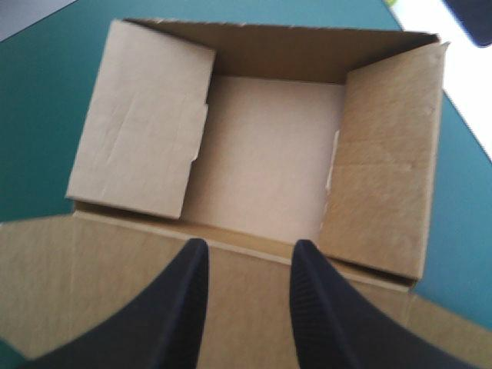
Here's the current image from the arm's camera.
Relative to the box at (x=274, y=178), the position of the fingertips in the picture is lower.
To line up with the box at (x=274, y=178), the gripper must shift right.
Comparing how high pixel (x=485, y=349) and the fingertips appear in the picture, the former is lower.
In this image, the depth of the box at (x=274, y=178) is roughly 40.0 centimetres.
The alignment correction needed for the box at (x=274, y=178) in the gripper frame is 2.8 centimetres to the right and 8.0 centimetres down.
